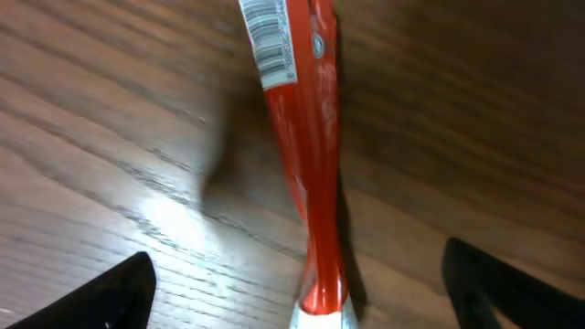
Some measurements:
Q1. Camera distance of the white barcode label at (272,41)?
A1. I'd estimate 99 millimeters.

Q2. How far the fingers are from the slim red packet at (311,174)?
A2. 35 millimeters, roughly.

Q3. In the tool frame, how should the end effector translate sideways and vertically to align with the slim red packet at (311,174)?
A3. Aligning the claw with the slim red packet at (311,174) in the tool frame takes 8 millimeters right and 22 millimeters up.

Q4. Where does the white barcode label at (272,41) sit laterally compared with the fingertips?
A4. Roughly 6 millimeters left for the white barcode label at (272,41).

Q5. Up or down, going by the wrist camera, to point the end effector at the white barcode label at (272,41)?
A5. It has to go up to point at the white barcode label at (272,41).

